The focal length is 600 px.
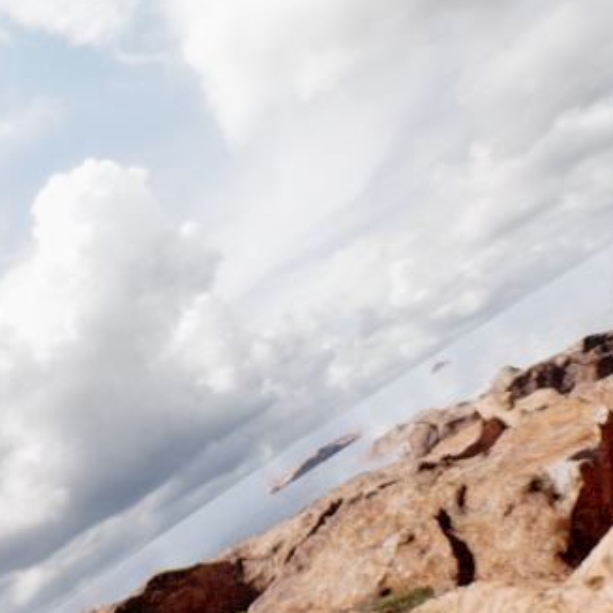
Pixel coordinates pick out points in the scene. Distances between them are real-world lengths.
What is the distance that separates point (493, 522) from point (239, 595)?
38199mm

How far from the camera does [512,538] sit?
4462 cm

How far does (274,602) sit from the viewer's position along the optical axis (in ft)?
176

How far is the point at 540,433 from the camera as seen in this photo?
201 feet

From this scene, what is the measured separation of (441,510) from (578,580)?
1111 inches

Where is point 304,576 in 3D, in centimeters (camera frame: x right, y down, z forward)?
(-74, 2619, 5817)

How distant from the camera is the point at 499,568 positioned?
43.8m

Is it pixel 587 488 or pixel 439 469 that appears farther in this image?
pixel 439 469

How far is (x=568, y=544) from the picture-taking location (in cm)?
4145

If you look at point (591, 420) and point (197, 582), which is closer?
point (591, 420)

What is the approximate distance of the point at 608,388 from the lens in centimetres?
8011

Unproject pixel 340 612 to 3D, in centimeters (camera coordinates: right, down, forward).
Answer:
(203, 2293, 4551)

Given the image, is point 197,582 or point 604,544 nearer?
point 604,544

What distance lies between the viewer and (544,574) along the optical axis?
40860 millimetres

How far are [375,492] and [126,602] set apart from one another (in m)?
33.3

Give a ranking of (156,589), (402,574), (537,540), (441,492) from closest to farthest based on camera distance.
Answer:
(537,540), (402,574), (441,492), (156,589)

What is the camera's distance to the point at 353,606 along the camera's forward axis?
1819 inches

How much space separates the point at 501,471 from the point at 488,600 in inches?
1113

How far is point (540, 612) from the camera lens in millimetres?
26826

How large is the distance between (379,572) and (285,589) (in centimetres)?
1188

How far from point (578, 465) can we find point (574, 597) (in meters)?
20.8

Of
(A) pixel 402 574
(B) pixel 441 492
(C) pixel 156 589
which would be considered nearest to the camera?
(A) pixel 402 574

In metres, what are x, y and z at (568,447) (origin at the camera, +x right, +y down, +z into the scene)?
(20.80, 11.90, 54.82)
